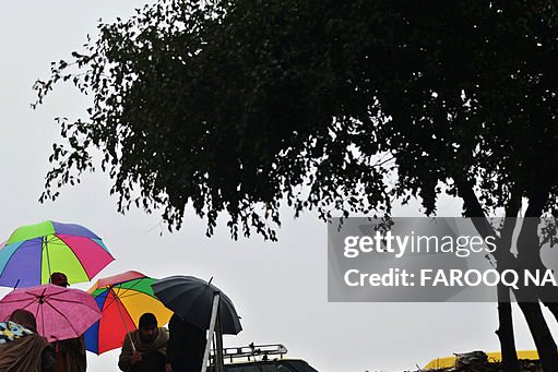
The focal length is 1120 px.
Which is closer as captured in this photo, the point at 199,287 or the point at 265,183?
the point at 265,183

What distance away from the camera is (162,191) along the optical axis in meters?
13.3

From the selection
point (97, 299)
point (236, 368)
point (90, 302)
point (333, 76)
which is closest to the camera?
point (333, 76)

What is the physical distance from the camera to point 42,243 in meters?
15.7

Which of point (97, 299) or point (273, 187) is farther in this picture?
point (97, 299)

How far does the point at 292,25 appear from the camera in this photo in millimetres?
11579

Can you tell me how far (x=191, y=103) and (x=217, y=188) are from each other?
1.17m

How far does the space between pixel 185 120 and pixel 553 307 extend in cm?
451

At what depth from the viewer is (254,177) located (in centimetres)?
1271

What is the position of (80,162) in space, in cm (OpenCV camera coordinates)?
(-240, -29, 1347)

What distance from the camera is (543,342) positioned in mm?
12320

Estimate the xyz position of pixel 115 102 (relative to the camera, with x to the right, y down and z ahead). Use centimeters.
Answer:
(-196, -100, 1334)

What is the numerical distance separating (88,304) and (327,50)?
4.34 m

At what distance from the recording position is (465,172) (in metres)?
12.0

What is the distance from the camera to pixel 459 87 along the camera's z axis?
11.9 m

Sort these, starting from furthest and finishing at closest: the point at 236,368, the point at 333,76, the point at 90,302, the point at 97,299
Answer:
1. the point at 236,368
2. the point at 97,299
3. the point at 90,302
4. the point at 333,76

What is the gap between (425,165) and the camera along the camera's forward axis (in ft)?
41.0

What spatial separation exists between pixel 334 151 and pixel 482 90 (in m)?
1.85

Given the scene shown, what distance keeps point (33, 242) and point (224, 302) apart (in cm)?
287

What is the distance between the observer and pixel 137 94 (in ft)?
41.5

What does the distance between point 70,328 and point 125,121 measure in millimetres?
2493

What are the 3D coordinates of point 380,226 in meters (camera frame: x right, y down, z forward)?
(1.18, 0.47, 13.20)

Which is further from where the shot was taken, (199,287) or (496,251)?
(199,287)
